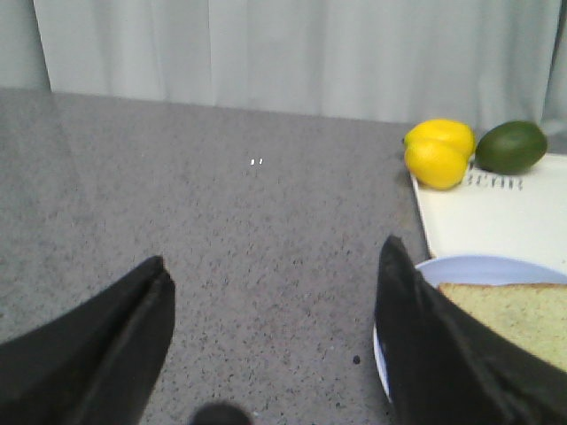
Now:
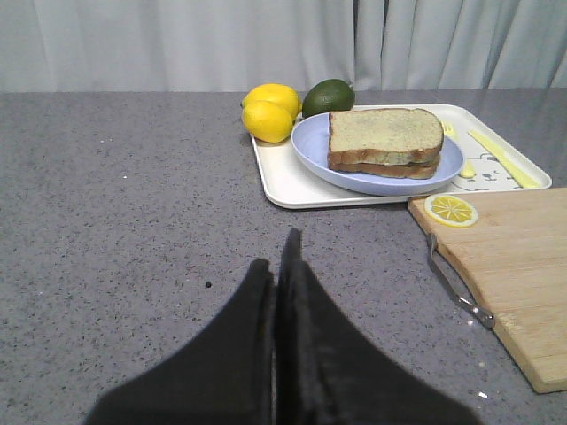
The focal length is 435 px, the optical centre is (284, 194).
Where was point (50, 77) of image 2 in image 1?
[211, 91]
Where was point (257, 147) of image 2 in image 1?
[419, 191]
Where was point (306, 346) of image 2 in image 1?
on the gripper
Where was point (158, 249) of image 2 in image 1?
[300, 298]
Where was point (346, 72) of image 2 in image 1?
[532, 111]
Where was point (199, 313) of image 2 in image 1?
[345, 398]
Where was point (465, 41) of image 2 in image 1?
out of view
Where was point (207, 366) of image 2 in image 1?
on the gripper
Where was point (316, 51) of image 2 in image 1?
[497, 85]
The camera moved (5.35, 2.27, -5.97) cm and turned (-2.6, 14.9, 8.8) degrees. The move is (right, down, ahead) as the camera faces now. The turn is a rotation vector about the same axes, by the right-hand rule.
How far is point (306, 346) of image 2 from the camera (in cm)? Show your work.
In image 1: it moves with the camera, so can't triangulate
Depth by eye ≈ 7.5 cm
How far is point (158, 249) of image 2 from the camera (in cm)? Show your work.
In image 1: (300, 298)
Lens distortion: small
Corrected for the turn = (300, 298) rotated by (2.6, -14.9, -8.8) degrees = (201, 284)
Parallax in x = 201 − 158 = 43 px
Pixels from centre = 201 − 284 = -83 px
Depth = (focal length × move right − pixels from centre × move ahead) / parallax = (435 × 5.35 − (-83) × (-5.97)) / 43 = (2327.25 − 495.51) / 43 = 1831.74 / 43 = 42.6 cm
